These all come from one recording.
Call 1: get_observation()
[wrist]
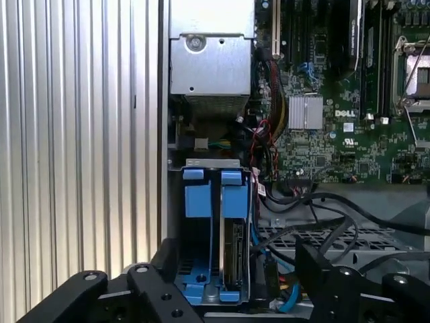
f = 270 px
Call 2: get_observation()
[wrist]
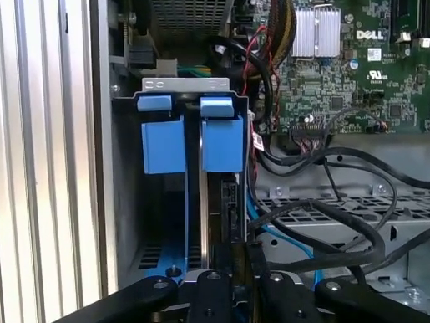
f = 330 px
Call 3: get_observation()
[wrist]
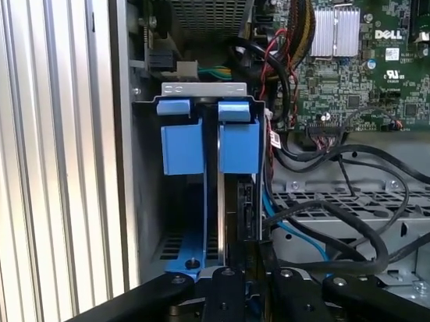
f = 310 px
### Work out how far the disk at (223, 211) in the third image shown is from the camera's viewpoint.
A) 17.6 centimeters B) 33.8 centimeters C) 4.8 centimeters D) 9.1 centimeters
A) 17.6 centimeters

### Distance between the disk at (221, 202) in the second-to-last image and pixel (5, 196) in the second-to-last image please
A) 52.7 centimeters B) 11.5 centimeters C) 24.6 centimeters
C) 24.6 centimeters

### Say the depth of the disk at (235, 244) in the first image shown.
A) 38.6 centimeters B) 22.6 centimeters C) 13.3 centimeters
B) 22.6 centimeters

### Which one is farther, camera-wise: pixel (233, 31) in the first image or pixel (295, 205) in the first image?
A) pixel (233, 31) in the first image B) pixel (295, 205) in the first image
B) pixel (295, 205) in the first image

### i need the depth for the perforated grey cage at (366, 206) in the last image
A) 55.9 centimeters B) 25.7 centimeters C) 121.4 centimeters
B) 25.7 centimeters

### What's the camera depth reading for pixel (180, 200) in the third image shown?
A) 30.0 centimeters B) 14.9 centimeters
A) 30.0 centimeters

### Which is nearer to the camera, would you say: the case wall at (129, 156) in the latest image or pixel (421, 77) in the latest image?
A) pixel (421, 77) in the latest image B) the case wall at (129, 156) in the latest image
B) the case wall at (129, 156) in the latest image

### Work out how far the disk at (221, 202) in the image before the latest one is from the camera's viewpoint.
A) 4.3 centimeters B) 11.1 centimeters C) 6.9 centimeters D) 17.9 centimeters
D) 17.9 centimeters

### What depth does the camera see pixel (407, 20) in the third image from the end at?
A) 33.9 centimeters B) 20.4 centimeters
A) 33.9 centimeters

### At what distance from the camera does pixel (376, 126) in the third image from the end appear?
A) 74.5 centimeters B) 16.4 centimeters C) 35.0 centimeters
C) 35.0 centimeters

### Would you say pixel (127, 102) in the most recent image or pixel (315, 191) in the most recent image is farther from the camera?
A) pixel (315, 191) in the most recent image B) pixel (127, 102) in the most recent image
A) pixel (315, 191) in the most recent image

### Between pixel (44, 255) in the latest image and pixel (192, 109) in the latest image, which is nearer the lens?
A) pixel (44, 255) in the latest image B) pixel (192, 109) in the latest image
B) pixel (192, 109) in the latest image

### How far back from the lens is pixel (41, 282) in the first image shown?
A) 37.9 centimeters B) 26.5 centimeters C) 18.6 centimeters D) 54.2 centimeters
A) 37.9 centimeters

